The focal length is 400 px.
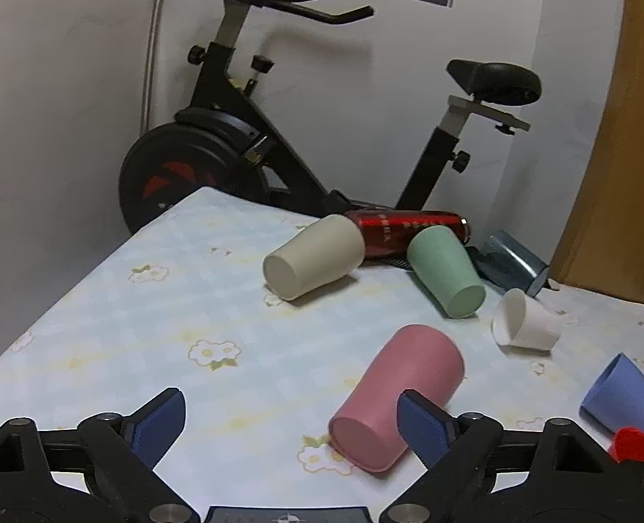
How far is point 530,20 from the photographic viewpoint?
0.871 metres

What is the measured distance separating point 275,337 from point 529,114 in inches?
37.17

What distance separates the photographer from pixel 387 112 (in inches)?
42.39

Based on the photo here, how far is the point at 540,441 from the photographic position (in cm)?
8.0

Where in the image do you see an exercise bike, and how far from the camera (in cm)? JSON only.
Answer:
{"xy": [243, 139], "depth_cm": 90.0}

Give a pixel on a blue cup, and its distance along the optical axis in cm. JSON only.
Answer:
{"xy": [627, 406], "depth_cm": 27.8}

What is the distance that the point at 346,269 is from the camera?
0.431m

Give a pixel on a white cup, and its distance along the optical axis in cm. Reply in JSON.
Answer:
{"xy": [527, 323], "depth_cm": 36.9}

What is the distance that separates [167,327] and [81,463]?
27.4 centimetres

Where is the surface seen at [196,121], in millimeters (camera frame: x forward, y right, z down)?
(898, -295, -343)

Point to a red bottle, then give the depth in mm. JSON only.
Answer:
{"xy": [405, 229], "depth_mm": 489}

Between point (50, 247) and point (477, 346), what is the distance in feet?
3.197

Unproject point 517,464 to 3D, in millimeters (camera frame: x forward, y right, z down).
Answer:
(87, 52, 51)

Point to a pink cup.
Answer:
(397, 404)

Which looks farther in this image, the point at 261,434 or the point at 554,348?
the point at 554,348

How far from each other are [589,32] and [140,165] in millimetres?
1112

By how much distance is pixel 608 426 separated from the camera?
29.4 centimetres

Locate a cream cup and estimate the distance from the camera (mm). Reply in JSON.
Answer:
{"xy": [312, 263], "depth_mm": 396}

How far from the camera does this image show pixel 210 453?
0.239m

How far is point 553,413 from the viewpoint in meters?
0.320

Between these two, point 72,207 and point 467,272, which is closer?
point 467,272

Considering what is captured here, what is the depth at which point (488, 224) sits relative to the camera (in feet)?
3.787

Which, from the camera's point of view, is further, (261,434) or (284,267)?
(284,267)
